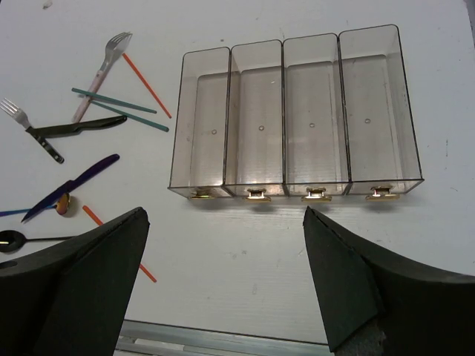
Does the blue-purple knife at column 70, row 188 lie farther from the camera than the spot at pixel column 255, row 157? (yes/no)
yes
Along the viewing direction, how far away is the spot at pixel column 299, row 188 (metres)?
about 0.377 metres
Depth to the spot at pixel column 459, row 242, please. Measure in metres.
about 0.352 metres
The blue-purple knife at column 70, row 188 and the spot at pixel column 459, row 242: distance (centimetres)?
about 59.5 centimetres
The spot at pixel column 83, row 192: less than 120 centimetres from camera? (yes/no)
yes
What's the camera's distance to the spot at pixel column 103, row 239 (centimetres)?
about 10.0 centimetres
